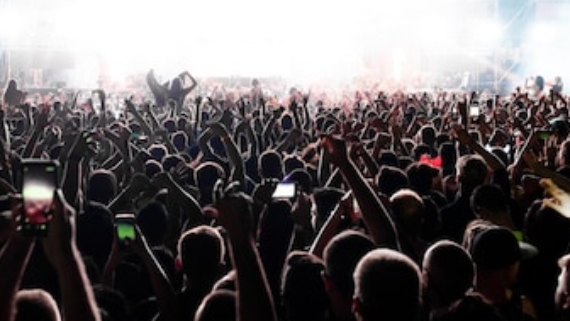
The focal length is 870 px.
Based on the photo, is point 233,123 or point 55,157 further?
point 233,123

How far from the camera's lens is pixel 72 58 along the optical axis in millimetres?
33475

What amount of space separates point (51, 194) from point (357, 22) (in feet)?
111

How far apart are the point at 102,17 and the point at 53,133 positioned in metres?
23.1

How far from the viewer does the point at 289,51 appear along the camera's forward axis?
3622 centimetres

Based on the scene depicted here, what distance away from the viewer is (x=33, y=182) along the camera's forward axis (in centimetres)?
235

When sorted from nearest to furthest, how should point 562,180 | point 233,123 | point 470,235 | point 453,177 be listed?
1. point 470,235
2. point 562,180
3. point 453,177
4. point 233,123

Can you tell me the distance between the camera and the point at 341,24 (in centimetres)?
3574

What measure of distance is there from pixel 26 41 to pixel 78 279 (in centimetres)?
3231

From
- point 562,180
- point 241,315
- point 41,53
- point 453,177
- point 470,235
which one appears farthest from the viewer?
point 41,53

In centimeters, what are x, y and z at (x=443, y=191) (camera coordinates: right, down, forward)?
(135, 26, 760)

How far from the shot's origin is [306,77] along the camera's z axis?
3627cm

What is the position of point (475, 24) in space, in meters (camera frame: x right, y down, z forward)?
(7.55, -5.40, 35.26)

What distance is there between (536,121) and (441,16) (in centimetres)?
2292

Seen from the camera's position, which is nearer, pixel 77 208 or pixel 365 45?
pixel 77 208

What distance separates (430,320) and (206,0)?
31.5 m

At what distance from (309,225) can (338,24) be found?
99.4 ft

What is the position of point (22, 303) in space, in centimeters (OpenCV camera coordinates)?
(-84, 46, 271)

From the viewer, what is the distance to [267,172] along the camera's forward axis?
7612 millimetres

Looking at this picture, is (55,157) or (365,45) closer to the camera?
(55,157)

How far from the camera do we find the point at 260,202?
14.2ft

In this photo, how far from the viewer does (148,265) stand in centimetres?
395

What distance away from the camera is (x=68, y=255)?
2.27 m
